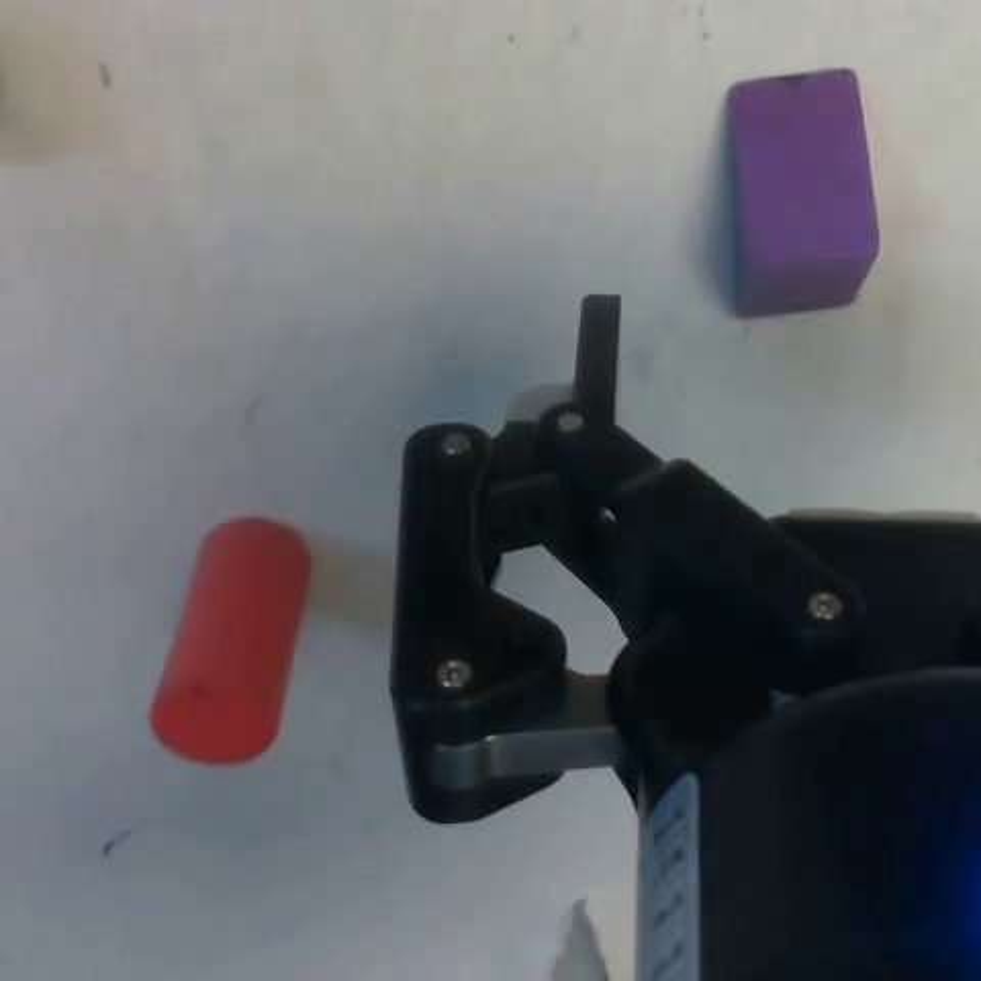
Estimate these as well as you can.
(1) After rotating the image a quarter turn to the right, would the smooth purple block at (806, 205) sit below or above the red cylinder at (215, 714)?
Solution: Below.
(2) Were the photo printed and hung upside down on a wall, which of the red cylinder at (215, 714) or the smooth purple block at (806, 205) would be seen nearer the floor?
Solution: The smooth purple block.
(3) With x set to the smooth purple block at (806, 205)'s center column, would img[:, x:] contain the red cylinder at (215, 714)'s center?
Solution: No.
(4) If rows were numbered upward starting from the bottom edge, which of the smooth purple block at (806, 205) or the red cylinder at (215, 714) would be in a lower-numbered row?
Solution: The red cylinder.
